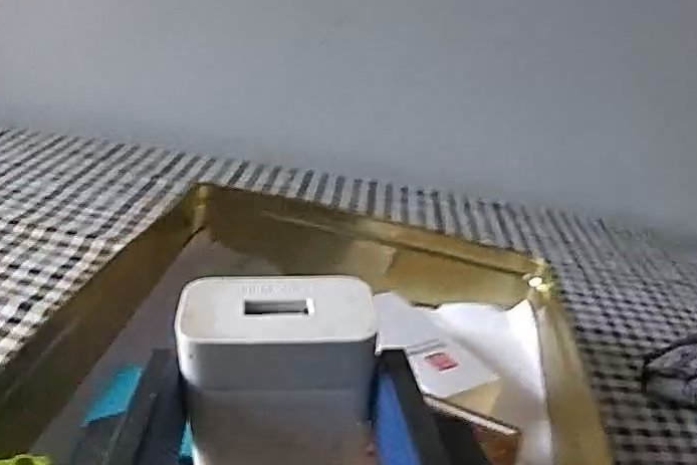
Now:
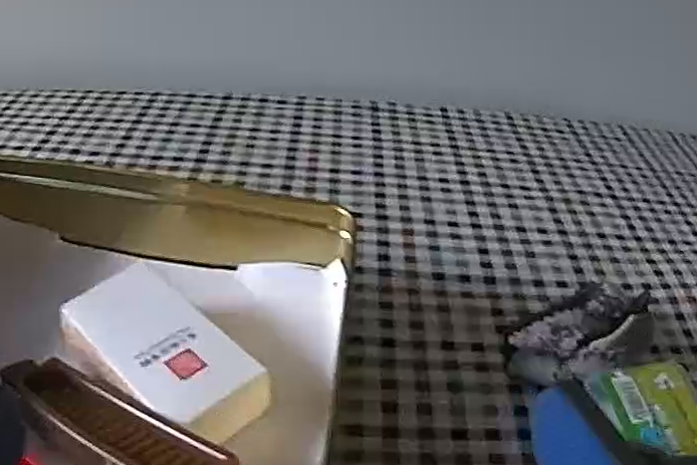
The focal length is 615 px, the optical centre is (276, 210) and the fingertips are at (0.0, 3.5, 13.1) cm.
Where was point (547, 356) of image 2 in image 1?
[677, 376]
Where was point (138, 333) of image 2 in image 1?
[401, 337]
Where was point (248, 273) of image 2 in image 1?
[445, 310]
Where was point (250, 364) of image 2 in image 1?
[484, 369]
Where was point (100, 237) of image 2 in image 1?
[318, 268]
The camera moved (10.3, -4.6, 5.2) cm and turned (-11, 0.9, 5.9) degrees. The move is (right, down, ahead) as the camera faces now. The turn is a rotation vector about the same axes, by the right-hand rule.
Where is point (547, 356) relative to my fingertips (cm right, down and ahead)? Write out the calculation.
Same point in image 1: (677, 376)
Lens distortion: too large to triangulate
Depth by eye ≈ 22.8 cm
Right of the camera ≈ 11.0 cm
Down from the camera ≈ 5.9 cm
Offset = (right, down, depth) - fingertips = (11.0, 5.9, 22.8) - (0.0, 3.5, 13.1) = (11.0, 2.4, 9.7) cm
If I closed now, would that point be between the fingertips? no
